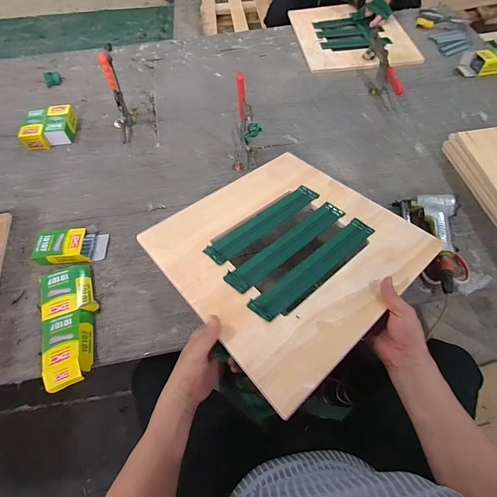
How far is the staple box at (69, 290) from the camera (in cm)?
69.5
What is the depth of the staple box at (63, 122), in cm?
96.8
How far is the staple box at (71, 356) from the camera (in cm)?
62.7
